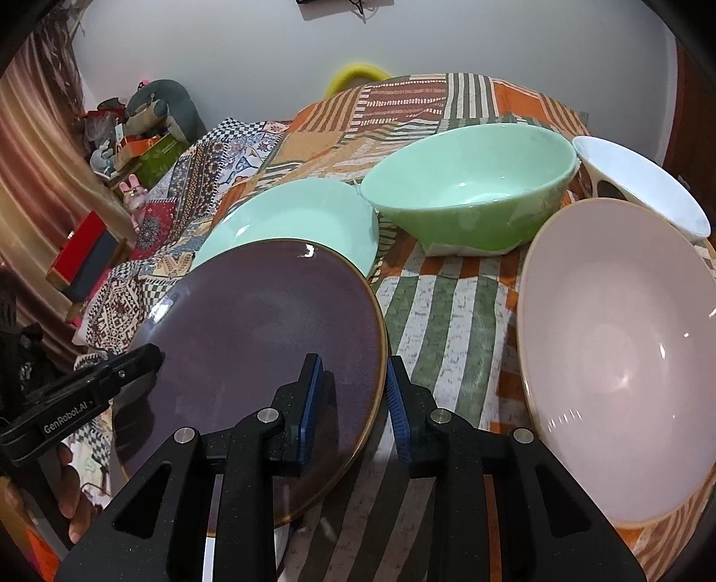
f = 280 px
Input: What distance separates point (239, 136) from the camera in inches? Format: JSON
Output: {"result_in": 26.3}
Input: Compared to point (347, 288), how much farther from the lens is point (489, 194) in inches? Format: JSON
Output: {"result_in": 1.1}
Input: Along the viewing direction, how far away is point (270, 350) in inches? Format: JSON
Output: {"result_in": 6.1}
